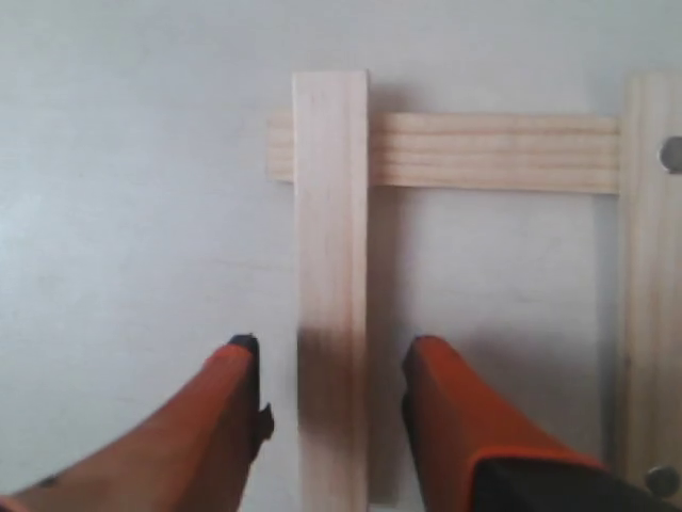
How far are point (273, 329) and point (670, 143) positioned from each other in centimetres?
10.1

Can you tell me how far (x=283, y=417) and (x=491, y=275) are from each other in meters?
0.064

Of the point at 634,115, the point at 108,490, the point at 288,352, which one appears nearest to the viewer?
the point at 108,490

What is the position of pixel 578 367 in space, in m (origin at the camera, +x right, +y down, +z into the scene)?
(0.057, 0.032, 0.126)

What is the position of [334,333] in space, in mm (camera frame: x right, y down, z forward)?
(-1, 23, 120)

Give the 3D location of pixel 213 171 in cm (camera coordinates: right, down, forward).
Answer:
(-3.3, -1.6, 13.7)

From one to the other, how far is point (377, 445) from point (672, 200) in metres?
0.089

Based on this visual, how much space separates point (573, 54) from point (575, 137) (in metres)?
0.022

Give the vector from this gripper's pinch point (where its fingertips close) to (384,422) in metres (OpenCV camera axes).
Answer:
(0.012, 0.015, 0.012)

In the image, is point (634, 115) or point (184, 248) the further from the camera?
point (184, 248)

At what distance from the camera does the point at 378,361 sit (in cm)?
13.2

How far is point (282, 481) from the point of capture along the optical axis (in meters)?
0.136

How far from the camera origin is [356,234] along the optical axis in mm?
119

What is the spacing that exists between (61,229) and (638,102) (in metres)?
0.144

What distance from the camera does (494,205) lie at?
127mm

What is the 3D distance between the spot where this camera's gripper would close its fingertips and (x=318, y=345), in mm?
8

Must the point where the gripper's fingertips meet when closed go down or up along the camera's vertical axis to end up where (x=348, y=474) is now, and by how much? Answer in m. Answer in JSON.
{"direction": "down", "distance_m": 0.024}

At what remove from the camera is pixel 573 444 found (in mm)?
126

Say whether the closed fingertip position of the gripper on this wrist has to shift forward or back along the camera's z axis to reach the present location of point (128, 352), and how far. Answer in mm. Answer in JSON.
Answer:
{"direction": "forward", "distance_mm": 21}

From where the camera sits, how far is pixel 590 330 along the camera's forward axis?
12.5 centimetres

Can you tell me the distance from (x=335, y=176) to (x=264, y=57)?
0.131 feet

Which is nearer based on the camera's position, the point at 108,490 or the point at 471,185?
the point at 108,490

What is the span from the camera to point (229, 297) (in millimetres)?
137

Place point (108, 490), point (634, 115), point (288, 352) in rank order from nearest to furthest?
1. point (108, 490)
2. point (634, 115)
3. point (288, 352)

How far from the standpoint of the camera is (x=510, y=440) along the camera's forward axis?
0.077m

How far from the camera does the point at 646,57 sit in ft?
0.406

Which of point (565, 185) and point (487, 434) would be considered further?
point (565, 185)
